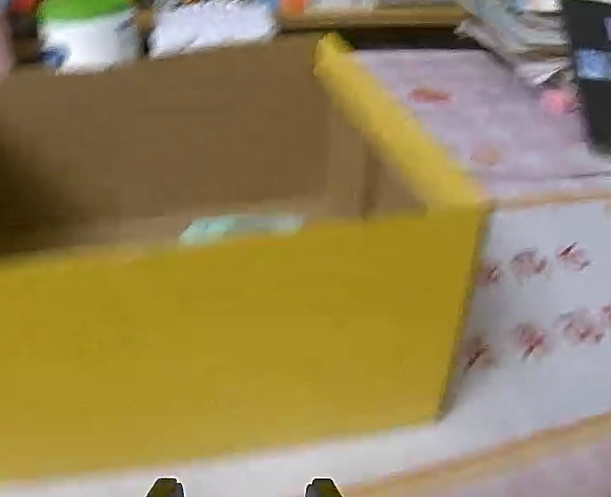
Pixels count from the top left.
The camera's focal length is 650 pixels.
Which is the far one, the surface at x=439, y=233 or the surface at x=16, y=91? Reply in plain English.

Of the surface at x=439, y=233 and the surface at x=16, y=91, the camera is farther from the surface at x=16, y=91.

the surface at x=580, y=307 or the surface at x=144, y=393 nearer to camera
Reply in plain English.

Measured from the camera, the closer of the surface at x=580, y=307 and the surface at x=144, y=393 is the surface at x=144, y=393.

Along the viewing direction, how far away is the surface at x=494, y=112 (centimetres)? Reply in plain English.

In this image, the depth of the surface at x=494, y=112 is roughly 62.9cm.

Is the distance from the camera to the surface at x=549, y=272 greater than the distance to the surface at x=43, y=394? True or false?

True

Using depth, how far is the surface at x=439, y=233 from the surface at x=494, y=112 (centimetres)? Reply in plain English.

In the real scene, the surface at x=439, y=233 and the surface at x=494, y=112 are separated by 43.3cm, point to point.

